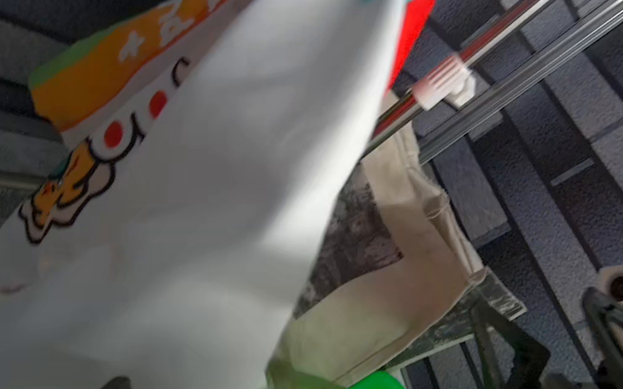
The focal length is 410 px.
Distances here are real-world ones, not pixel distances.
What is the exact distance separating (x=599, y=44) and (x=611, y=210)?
0.271 metres

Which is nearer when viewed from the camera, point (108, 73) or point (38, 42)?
point (108, 73)

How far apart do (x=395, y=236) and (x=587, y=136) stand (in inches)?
16.12

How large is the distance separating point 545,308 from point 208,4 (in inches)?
27.01

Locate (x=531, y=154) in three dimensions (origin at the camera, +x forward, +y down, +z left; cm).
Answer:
(73.4, -7.1, -40.2)

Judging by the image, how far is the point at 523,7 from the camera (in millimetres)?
322

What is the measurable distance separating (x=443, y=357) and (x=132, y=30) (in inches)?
29.74

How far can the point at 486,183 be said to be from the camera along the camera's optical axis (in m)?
0.789

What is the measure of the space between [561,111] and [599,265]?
250mm

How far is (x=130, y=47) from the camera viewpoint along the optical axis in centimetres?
30.7

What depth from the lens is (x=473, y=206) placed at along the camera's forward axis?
2.628ft

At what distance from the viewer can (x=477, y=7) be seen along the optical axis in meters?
0.597

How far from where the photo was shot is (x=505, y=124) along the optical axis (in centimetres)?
77.6

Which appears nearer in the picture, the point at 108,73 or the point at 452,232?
the point at 108,73

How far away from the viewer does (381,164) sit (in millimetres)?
543

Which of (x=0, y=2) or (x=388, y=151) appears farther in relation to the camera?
(x=388, y=151)

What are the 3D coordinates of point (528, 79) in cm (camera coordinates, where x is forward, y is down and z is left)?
(74.0, -20.3, -40.5)

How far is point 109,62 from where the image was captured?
31.5cm

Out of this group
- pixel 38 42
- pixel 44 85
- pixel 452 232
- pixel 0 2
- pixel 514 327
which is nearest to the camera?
pixel 514 327

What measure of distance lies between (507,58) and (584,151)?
198 mm

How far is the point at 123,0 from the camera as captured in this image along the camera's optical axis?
439mm

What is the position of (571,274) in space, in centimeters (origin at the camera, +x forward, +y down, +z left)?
(66.8, 11.9, -42.4)

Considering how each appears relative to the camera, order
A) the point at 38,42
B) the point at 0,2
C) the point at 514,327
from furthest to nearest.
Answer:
the point at 38,42 → the point at 0,2 → the point at 514,327
